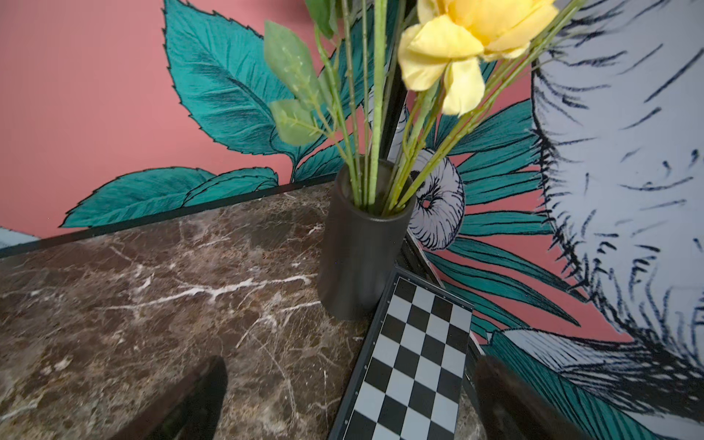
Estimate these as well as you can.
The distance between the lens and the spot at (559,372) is 29.0cm.
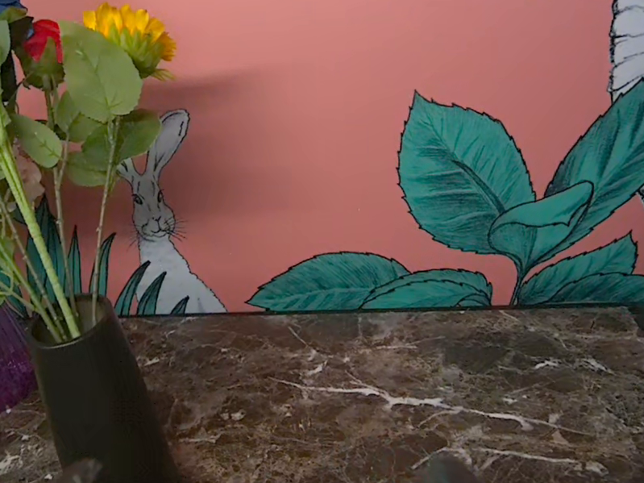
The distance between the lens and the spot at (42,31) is 48.3cm.
